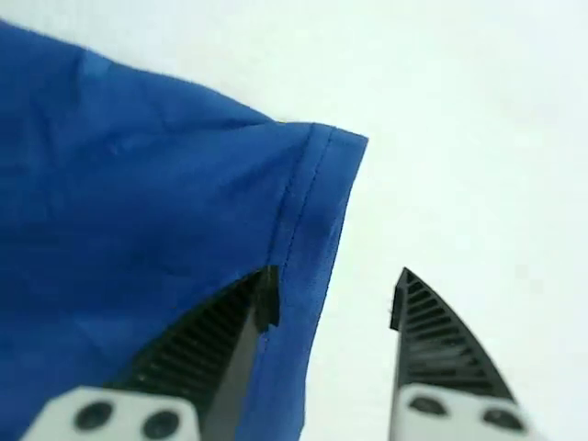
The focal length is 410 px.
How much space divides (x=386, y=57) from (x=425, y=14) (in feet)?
0.128

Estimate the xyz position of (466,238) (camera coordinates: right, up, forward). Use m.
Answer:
(0.094, -0.010, 0.241)

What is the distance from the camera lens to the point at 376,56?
9.00 inches

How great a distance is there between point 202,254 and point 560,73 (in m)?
0.255

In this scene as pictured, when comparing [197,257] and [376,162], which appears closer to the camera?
[197,257]

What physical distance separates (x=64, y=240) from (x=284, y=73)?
128mm

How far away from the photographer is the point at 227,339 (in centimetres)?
9.8

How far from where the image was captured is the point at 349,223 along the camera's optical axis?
0.219 meters

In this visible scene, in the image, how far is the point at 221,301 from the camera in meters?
0.111

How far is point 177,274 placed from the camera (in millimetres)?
185

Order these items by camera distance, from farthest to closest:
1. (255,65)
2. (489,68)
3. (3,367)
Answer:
1. (489,68)
2. (255,65)
3. (3,367)

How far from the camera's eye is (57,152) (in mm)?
174

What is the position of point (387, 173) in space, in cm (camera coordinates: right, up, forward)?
(4.6, 2.6, 22.7)

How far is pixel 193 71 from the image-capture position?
19.8 centimetres

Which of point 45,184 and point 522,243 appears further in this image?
point 522,243

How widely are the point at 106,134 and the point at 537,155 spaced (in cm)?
24.5

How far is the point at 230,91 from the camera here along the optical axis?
20.3 centimetres

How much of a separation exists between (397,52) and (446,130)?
0.172 feet

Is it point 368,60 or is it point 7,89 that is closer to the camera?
point 7,89

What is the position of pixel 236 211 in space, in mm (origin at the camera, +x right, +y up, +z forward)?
(-31, 4, 189)

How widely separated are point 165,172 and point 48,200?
0.159 ft

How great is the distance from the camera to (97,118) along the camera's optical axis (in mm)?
177

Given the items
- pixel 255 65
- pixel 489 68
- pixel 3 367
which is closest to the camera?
pixel 3 367
